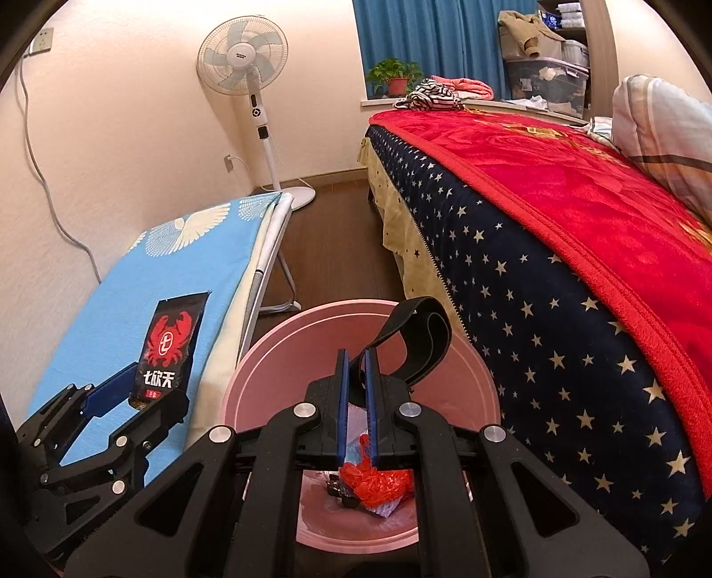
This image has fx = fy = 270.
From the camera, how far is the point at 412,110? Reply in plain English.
The depth is 30.8 inches.
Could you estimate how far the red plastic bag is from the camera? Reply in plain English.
Around 10.6 inches.
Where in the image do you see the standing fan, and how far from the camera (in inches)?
251,89, 40.2 inches
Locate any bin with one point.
275,351
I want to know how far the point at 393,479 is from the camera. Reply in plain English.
Maybe 10.7 inches.
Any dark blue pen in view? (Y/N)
N
